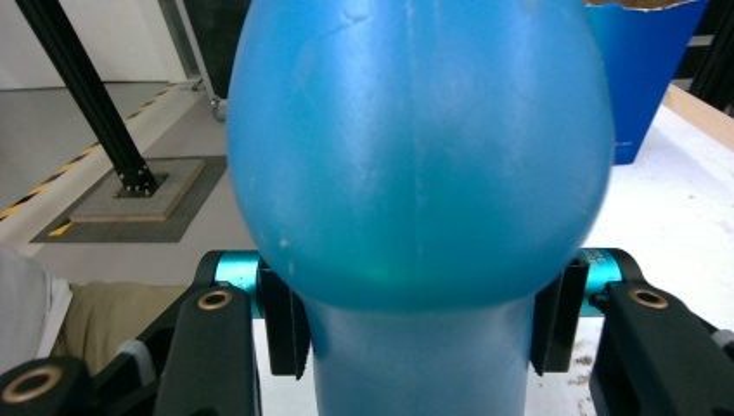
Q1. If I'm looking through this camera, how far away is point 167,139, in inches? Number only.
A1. 79.9

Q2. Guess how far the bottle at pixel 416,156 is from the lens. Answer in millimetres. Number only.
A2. 46

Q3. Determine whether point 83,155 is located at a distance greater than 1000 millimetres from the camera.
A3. yes

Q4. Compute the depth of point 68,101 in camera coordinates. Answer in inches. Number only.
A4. 103.8

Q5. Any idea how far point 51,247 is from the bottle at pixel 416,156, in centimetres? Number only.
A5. 180.2

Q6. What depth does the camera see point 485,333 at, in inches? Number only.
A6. 2.5

